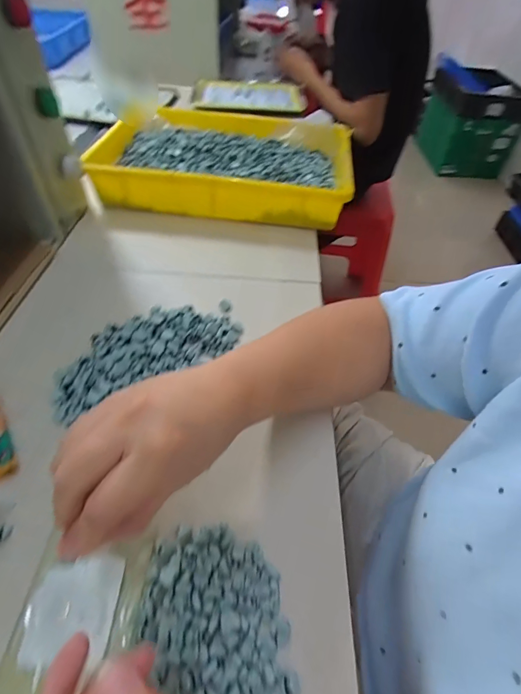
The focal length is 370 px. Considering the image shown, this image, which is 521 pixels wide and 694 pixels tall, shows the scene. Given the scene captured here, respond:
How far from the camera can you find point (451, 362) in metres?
0.285

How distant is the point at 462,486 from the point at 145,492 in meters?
0.210

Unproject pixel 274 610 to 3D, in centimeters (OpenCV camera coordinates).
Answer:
(0.9, 16.2, 22.7)

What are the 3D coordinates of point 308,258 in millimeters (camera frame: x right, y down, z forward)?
(61, -113, 473)

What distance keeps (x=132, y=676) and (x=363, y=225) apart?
4.296 feet

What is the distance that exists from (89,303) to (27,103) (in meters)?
0.235

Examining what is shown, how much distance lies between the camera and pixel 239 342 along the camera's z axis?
1.252 feet

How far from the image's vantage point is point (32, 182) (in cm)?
42.9

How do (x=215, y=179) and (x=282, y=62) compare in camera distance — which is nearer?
(x=215, y=179)

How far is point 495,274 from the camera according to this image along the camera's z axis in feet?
0.904

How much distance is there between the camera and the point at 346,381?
297mm

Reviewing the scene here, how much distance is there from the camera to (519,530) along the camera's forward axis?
20.9 centimetres

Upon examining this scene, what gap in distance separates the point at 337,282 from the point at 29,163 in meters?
1.382

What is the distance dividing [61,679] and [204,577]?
8.9 centimetres

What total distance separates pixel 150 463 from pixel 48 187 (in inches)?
16.59

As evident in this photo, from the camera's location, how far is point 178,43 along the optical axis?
907 mm

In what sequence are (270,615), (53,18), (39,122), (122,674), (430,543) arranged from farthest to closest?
(53,18) > (39,122) > (430,543) > (270,615) > (122,674)

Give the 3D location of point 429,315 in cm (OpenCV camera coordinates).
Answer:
(13.4, -2.5, 29.4)

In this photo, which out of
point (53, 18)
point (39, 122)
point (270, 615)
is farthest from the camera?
point (53, 18)

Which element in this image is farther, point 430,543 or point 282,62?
point 282,62

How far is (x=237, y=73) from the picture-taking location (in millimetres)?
1228

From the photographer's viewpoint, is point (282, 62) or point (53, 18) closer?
point (282, 62)

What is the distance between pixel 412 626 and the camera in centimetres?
26.3
